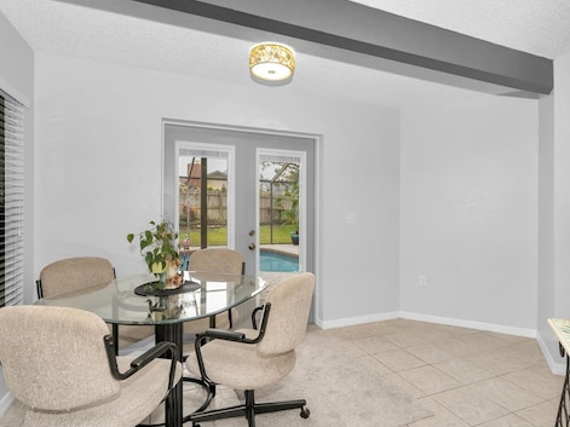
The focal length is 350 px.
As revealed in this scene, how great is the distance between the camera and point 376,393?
2.42 m

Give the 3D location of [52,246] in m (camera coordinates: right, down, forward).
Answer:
(-1.88, 0.27, 2.94)

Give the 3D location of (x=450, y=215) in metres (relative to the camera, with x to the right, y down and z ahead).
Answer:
(1.90, 0.03, 3.97)

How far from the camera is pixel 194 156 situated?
363 cm

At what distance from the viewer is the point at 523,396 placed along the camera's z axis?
2.35 metres

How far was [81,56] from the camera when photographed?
9.88 feet

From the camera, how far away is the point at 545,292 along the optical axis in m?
3.07

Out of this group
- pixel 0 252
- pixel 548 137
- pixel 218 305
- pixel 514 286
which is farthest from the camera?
pixel 514 286

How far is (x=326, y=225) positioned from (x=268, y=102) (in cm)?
143

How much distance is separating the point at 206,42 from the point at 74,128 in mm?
1310

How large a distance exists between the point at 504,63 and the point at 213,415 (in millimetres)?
3168

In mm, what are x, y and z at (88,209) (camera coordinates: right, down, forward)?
(-1638, -24, 3047)

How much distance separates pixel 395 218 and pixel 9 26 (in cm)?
385

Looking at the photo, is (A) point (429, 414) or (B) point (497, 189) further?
(B) point (497, 189)

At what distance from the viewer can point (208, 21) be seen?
2.44 metres

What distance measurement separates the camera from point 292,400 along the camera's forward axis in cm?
221

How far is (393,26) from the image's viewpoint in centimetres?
227

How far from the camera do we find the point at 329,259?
12.8 feet

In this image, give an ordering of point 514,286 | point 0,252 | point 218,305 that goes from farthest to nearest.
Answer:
1. point 514,286
2. point 0,252
3. point 218,305

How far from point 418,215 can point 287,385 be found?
256 centimetres

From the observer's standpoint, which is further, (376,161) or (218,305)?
(376,161)

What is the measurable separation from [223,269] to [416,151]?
2.68 metres

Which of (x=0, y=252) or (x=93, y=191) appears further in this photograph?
(x=93, y=191)
